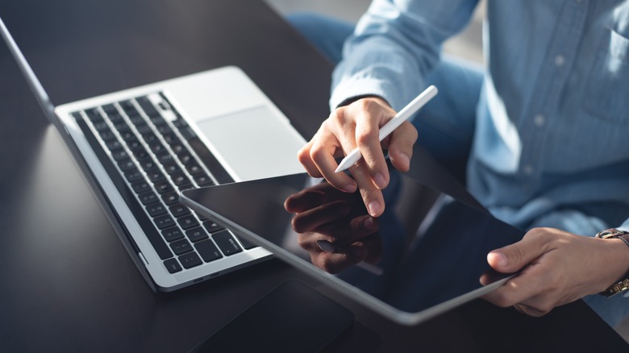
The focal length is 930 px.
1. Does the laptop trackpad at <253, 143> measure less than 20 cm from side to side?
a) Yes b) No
a)
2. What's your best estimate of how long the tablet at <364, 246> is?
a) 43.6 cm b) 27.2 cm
b)
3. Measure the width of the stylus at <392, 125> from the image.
0.9 cm
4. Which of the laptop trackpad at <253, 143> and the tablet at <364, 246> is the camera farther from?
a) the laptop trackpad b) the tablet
a)
